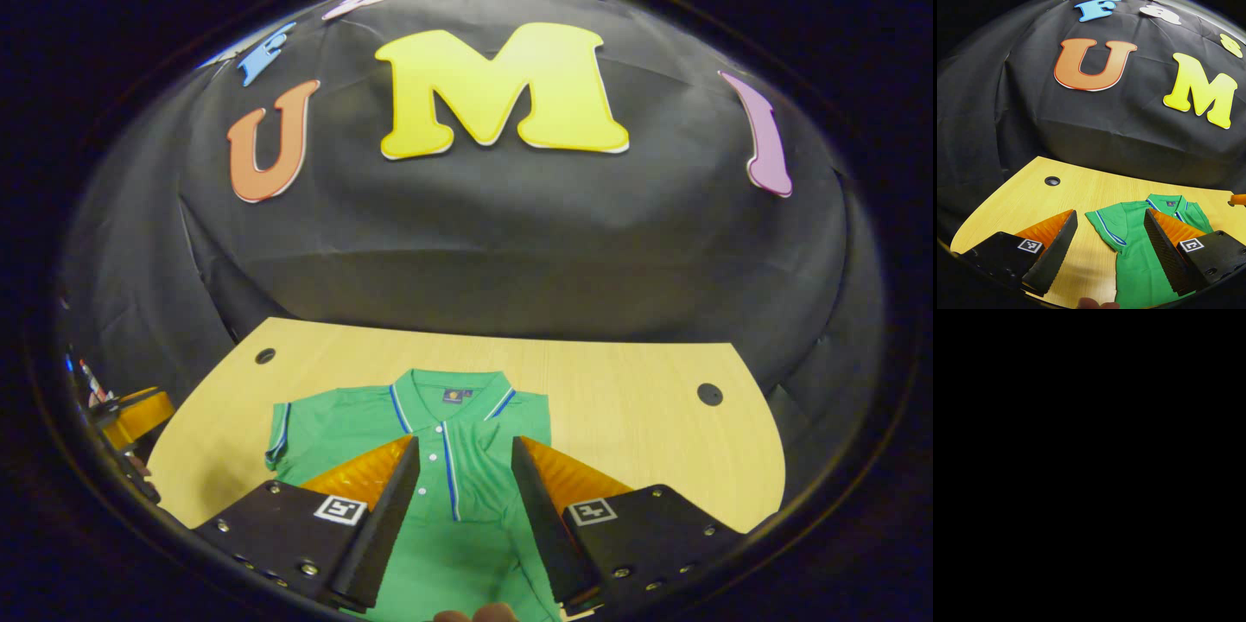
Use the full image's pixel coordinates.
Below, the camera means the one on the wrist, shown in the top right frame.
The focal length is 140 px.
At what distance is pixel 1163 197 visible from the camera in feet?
1.34

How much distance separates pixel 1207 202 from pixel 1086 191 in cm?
48.0

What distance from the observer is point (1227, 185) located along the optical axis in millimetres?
455

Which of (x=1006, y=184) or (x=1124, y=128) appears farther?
(x=1124, y=128)

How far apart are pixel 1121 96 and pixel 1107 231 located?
0.47 m

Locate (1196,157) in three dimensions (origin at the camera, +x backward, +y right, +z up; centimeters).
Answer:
(-43.3, 41.7, -1.3)

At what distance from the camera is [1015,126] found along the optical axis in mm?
527

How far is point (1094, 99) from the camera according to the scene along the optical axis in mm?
452

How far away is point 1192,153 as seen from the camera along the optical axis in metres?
0.43

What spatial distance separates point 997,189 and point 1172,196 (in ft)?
1.93

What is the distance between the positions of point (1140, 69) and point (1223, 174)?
0.66m

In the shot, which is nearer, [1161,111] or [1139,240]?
[1139,240]

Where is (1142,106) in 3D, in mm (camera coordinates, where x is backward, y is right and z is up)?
(-428, 173, 194)

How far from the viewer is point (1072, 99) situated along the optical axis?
0.46 m

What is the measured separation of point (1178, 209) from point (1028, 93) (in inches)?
28.63

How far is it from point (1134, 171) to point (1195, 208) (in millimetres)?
293

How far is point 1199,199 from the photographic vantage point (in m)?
0.39

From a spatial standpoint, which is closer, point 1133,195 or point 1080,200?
point 1080,200

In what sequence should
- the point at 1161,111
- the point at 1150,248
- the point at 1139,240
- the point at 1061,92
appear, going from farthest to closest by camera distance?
the point at 1061,92 → the point at 1161,111 → the point at 1139,240 → the point at 1150,248

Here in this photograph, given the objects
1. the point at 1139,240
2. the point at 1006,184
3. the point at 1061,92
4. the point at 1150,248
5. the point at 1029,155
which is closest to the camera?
the point at 1150,248

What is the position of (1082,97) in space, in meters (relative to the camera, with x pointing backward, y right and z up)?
(-0.456, -0.039, 0.231)

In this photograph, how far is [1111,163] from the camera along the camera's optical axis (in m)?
0.53

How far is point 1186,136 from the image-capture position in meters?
0.41
